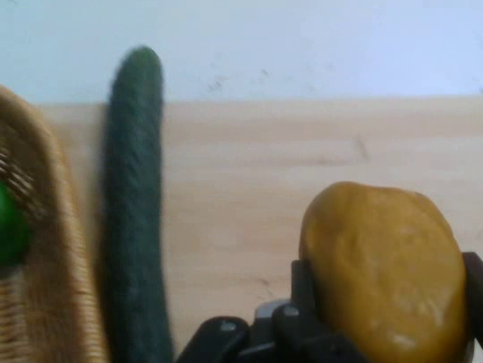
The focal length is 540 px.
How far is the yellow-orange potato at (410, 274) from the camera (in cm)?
15.6
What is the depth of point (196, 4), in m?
0.50
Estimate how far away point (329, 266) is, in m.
0.16
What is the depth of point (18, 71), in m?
0.43
